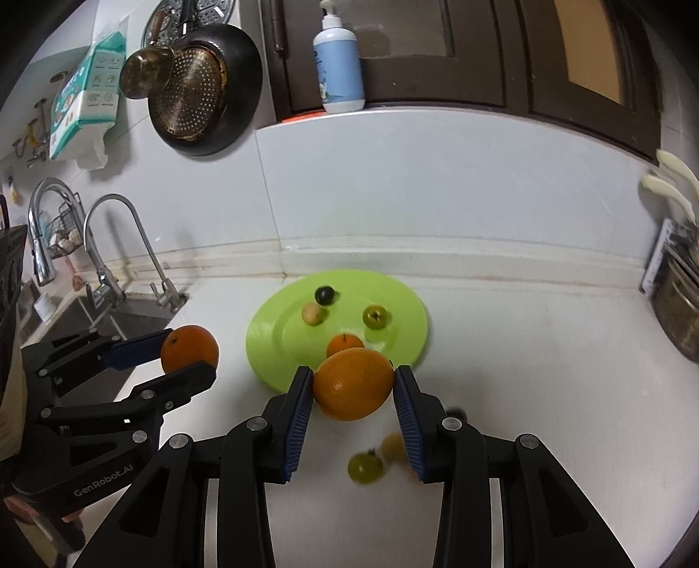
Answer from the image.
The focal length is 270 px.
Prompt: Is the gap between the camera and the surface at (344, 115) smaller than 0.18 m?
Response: no

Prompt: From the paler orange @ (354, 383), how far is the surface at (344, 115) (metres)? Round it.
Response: roughly 0.33 m

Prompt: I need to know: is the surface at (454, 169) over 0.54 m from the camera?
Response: no

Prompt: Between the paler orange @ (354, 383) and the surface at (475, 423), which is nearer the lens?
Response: the paler orange @ (354, 383)

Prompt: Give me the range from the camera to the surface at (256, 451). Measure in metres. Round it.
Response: roughly 0.07 m

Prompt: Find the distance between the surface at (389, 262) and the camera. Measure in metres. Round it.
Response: roughly 0.40 m

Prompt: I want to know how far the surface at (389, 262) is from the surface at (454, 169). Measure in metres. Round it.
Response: roughly 0.17 m

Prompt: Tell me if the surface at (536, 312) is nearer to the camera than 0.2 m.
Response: no

